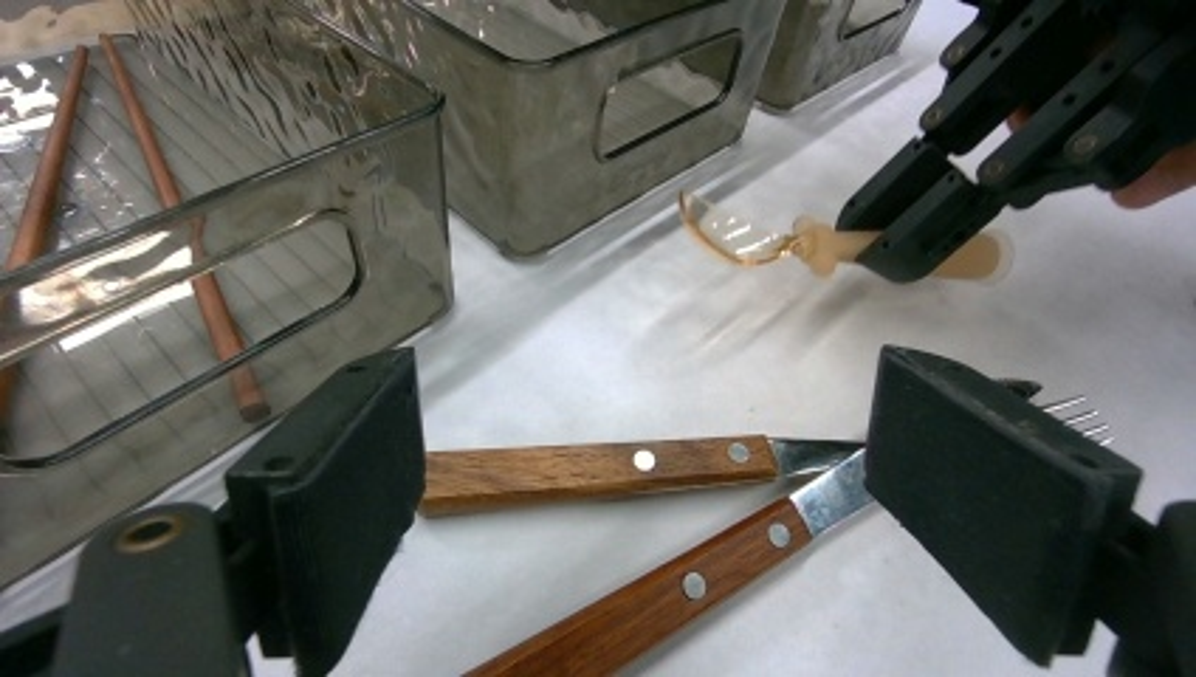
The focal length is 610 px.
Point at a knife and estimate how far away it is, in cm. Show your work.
Pixel: (483, 478)
Edges: (639, 443), (642, 491)
Span in the image = √((642 − 639)² + (491 − 443)²) = 48 px
Physical span ≈ 1.3 cm
Depth = focal length × physical span / span in the image = 610 × 1.3 / 48 = 16.5 cm
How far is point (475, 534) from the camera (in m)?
0.16
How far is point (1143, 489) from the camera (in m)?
0.19
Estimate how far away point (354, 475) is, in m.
0.07
